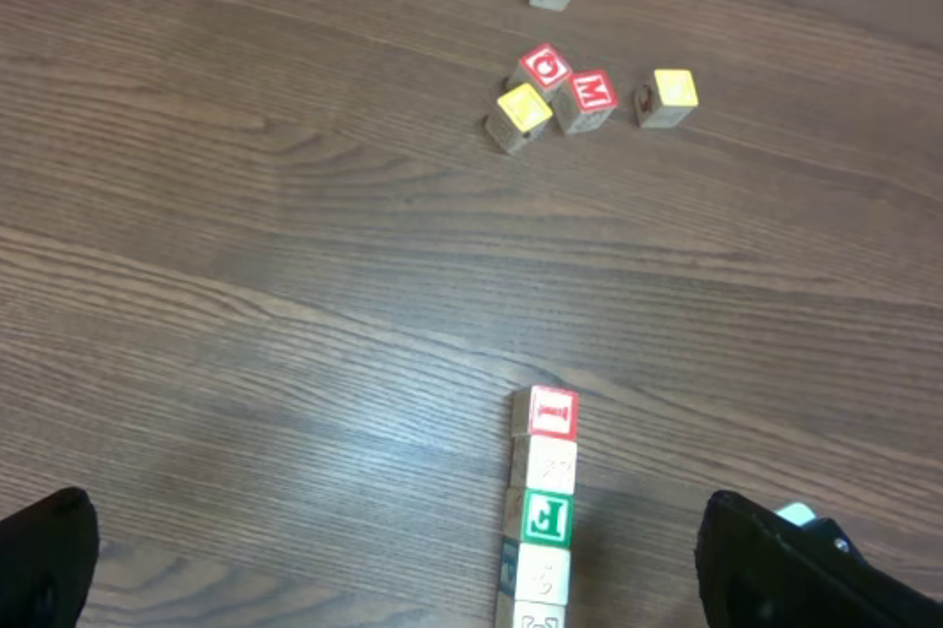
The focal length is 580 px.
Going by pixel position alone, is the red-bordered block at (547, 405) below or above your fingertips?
above

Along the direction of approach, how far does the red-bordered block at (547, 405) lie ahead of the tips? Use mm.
216 millimetres

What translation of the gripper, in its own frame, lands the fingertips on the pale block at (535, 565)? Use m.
right: 0.08 metres, down: 0.19 metres, forward: 0.16 metres

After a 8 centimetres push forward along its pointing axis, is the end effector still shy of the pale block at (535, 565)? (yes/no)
yes

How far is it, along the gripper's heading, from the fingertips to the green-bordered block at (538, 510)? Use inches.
7 inches

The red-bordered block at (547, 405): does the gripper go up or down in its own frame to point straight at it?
down

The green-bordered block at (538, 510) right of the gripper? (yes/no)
yes

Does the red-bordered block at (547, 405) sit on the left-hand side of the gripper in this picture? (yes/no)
no

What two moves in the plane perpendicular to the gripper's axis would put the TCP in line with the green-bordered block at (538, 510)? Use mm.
right: 86 millimetres, down: 170 millimetres

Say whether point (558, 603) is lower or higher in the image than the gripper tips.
lower

